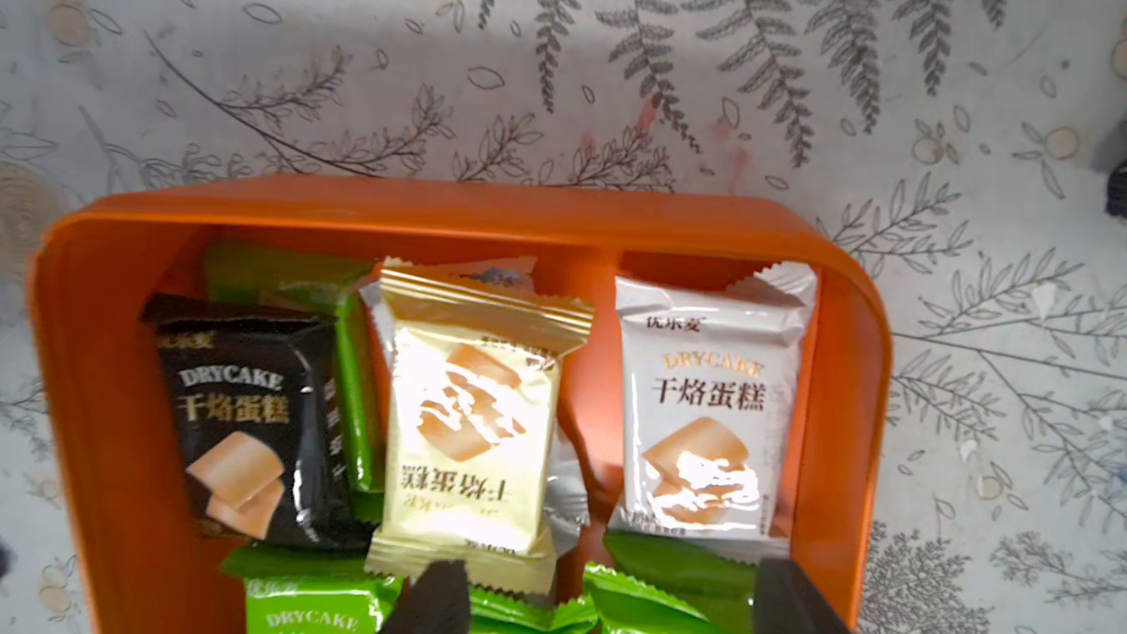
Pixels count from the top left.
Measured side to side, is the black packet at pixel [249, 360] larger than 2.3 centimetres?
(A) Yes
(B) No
(A) Yes

